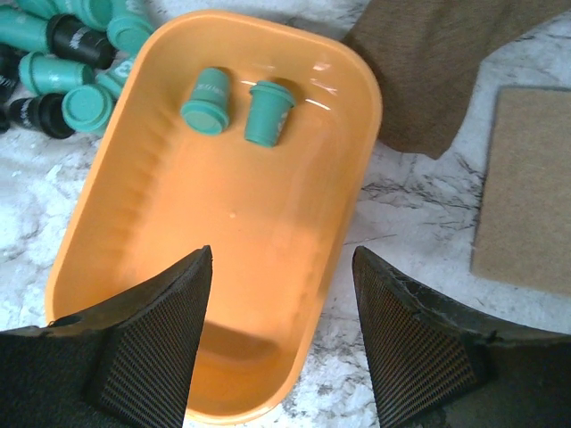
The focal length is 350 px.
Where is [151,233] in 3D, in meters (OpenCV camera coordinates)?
(-0.107, 0.014, 0.276)

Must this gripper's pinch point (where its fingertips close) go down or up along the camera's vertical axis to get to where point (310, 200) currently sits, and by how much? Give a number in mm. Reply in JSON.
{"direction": "up", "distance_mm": 30}

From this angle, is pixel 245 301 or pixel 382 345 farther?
pixel 245 301

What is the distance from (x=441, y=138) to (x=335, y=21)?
0.134 m

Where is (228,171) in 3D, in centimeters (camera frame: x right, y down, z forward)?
(-4.6, -3.5, 27.8)

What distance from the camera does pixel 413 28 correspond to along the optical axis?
20.3 centimetres

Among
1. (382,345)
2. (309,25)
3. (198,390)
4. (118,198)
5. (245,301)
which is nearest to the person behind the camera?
(382,345)

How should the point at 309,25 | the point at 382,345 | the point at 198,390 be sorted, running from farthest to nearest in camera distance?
1. the point at 309,25
2. the point at 198,390
3. the point at 382,345

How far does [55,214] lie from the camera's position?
28.6cm

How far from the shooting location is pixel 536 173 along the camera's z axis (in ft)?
0.839

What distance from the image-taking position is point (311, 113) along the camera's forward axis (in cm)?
27.9

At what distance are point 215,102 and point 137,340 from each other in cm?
21.3

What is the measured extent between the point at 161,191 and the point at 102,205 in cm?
5.5

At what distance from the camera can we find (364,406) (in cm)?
25.6

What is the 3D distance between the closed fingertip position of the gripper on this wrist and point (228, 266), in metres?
0.129

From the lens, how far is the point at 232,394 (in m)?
0.216

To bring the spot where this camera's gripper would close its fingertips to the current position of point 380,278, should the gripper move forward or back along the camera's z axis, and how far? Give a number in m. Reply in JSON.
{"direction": "back", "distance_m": 0.040}

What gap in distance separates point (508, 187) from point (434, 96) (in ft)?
0.288

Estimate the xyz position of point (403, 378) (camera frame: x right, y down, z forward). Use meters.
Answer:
(0.030, 0.041, 0.088)

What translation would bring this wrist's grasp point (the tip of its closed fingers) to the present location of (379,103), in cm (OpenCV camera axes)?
(6.2, -8.7, 6.5)

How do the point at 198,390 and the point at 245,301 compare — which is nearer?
the point at 198,390

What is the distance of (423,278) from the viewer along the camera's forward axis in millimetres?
264

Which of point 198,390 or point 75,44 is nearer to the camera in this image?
point 198,390

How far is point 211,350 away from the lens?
261mm

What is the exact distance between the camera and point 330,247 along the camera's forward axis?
20.5cm

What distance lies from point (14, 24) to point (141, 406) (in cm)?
33.5

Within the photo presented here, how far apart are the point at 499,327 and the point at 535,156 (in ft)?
0.805
